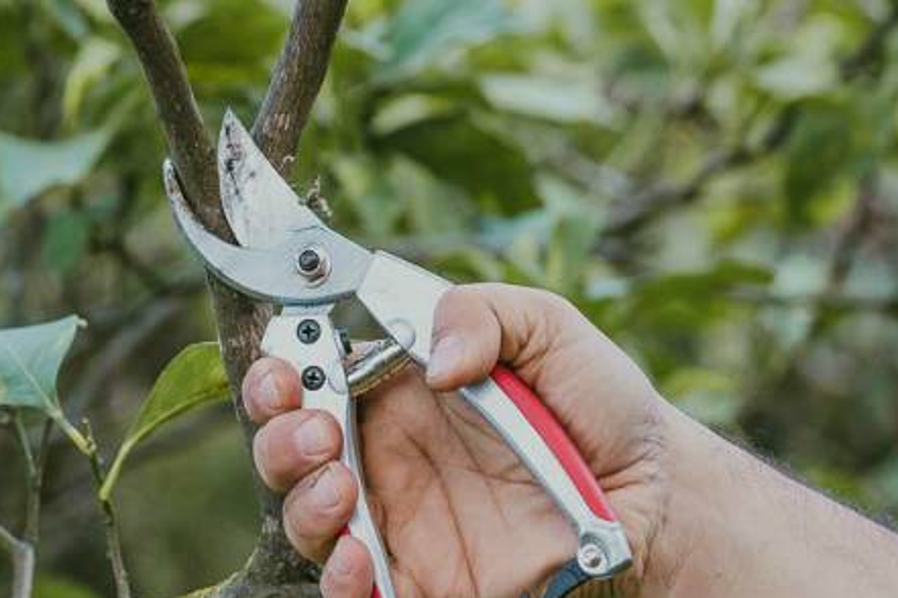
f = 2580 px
The estimated width of the pruning shears @ 406,320 is 0.058m.
End to end, the pruning shears @ 406,320 spans about 0.194m.
The z-distance from the camera to the red rubber handle grip @ 554,440 is 0.846m.
